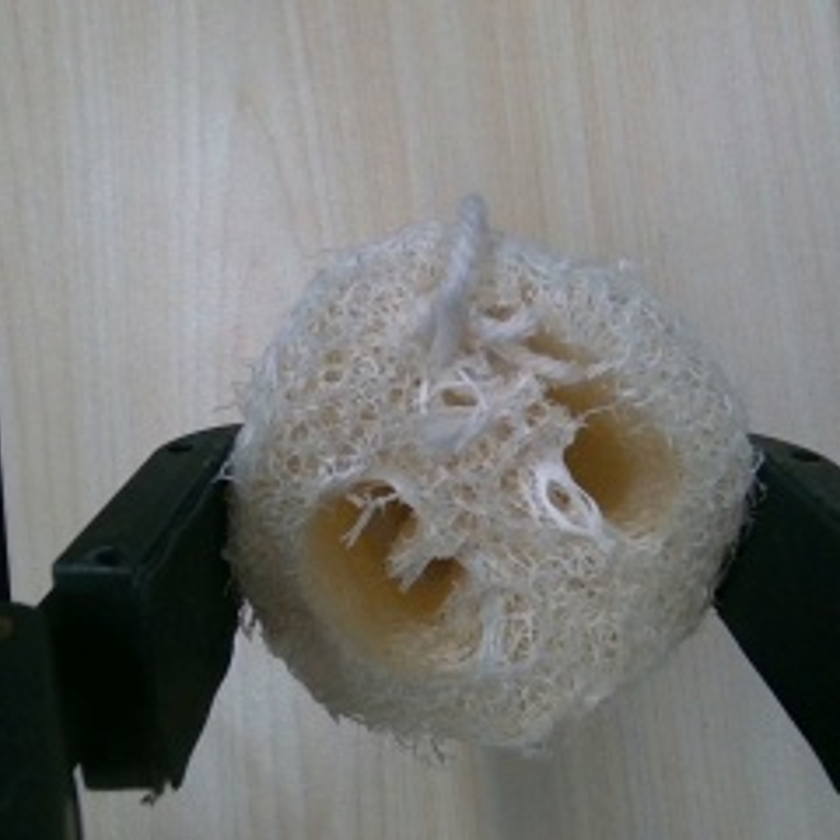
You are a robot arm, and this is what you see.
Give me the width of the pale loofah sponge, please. I'd estimate 5.7 centimetres.
